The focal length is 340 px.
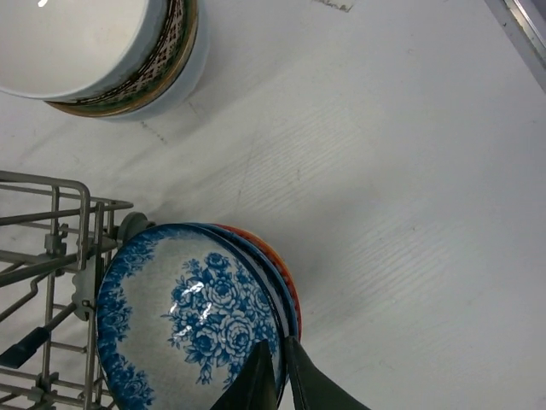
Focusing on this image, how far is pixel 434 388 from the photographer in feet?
0.84

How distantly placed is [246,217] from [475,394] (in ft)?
0.72

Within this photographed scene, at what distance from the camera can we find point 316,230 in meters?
0.24

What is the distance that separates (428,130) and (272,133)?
105 millimetres

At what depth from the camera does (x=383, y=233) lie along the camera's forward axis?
0.24 meters

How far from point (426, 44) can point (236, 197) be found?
0.532 ft

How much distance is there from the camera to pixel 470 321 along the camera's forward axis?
0.24 metres

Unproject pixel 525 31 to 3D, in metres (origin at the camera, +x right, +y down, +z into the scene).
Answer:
(0.155, -0.113, 0.210)

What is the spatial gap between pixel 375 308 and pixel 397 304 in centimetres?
1.6

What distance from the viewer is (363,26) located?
0.22 metres

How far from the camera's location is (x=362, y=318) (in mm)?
251

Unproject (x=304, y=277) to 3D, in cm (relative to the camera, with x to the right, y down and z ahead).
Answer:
(1.9, 4.9, 24.8)

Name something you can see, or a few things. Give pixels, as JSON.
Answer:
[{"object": "blue-flowered bowl", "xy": [183, 312]}]

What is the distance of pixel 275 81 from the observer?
22.5 centimetres

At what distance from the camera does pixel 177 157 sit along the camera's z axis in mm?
242
